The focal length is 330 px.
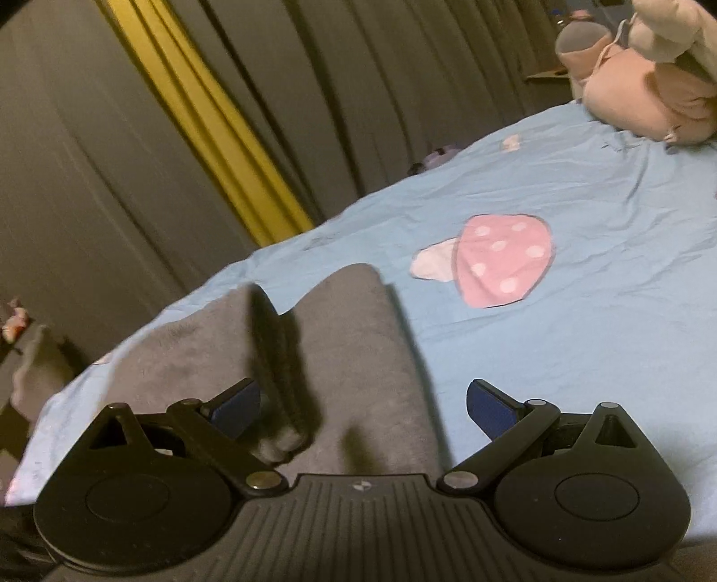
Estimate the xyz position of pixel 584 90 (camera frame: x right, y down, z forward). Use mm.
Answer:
(358, -349, 359)

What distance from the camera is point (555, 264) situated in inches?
9.06

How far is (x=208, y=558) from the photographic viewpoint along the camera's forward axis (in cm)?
3.6

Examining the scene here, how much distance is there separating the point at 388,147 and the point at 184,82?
0.787m

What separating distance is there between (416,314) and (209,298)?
1.398 ft

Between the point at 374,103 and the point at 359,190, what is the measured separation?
0.340m

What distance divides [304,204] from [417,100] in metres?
0.578

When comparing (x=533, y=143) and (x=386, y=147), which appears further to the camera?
(x=386, y=147)

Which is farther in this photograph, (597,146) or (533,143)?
(533,143)

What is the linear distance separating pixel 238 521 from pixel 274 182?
1.191 meters

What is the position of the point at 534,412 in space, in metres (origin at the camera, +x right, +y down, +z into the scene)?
(0.049, 0.029, 0.082)

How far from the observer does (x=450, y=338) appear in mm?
243

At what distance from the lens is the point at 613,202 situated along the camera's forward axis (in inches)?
9.39

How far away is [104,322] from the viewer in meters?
1.300

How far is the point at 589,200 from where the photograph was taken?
0.255 m

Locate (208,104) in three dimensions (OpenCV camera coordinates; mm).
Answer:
(-524, -701, 910)

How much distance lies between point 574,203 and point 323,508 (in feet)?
1.078

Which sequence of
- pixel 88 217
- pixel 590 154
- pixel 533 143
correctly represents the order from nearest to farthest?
pixel 590 154 < pixel 533 143 < pixel 88 217

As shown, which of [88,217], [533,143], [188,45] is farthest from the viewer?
[88,217]

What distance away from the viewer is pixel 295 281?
0.424m

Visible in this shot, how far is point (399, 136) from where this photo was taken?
43.52 inches

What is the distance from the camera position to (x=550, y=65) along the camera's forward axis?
0.891m

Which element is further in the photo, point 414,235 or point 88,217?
point 88,217
